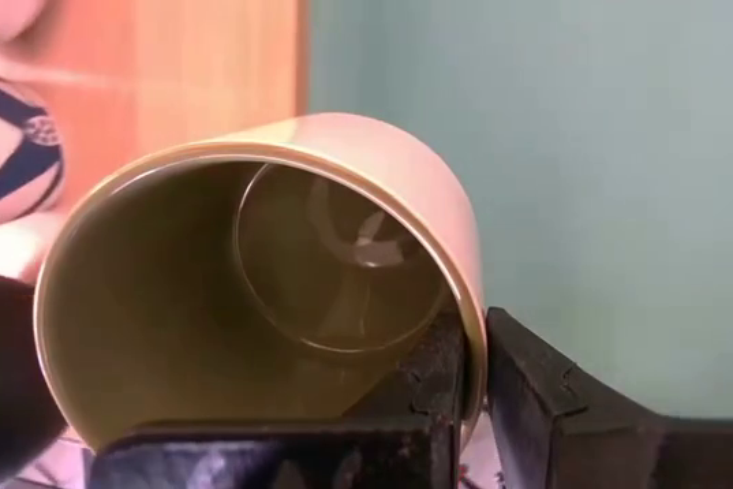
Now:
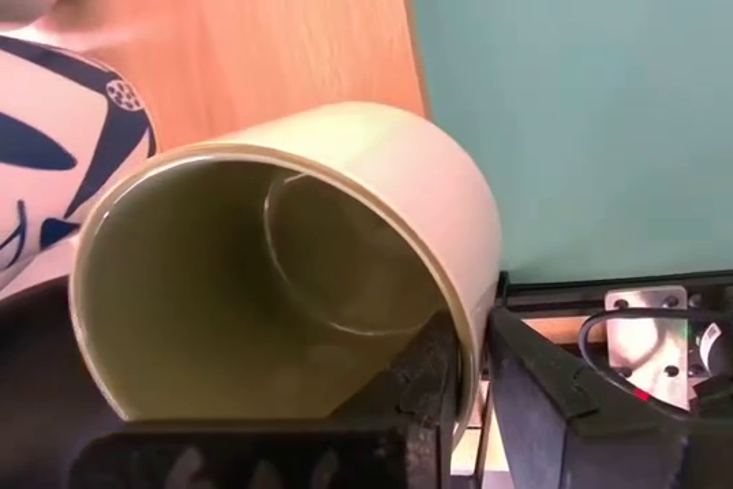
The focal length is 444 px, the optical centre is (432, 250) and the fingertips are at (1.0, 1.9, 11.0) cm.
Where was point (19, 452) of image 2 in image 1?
out of view
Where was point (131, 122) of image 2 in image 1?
[41, 155]
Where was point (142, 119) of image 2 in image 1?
[55, 153]
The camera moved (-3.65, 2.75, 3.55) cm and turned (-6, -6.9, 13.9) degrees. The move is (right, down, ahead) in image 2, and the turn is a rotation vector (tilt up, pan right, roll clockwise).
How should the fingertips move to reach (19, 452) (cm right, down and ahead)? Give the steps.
Same point in image 1: out of view, so can't triangulate
Estimated depth ≈ 13.0 cm
Right of the camera = (x - centre x) · depth / focal length = (19 - 432) · 13.0 / 444 = -12.1 cm
Down from the camera = (y - centre y) · depth / focal length = (452 - 250) · 13.0 / 444 = 5.9 cm
From the fingertips = (right, down, depth) - fingertips = (-12.1, 5.9, 13.0) - (1.0, 1.9, 11.0) = (-13.1, 4.0, 2.0) cm
Would the fingertips close on that exact spot? no
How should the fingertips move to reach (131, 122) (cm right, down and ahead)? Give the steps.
Same point in image 1: (41, 155)
Lens distortion: small
With the camera's turn undone = (41, 155) rotated by (6, 6.9, -13.9) degrees = (106, 201)
Shift in y = 201 - 122 = 79 px
Pixels from centre = 201 - 250 = -49 px
Depth = (focal length · move down - pixels from centre · move ahead) / shift = (444 · 2.75 - (-49) · 3.55) / 79 = (1221 - (-173.95)) / 79 = 1394.95 / 79 = 17.7 cm
Right of the camera ≈ -12.2 cm
Down from the camera ≈ -5.1 cm
From the fingertips = (right, down, depth) - fingertips = (-12.2, -5.1, 17.7) - (1.0, 1.9, 11.0) = (-13.2, -7.0, 6.7) cm
Would the fingertips close on that exact spot? no
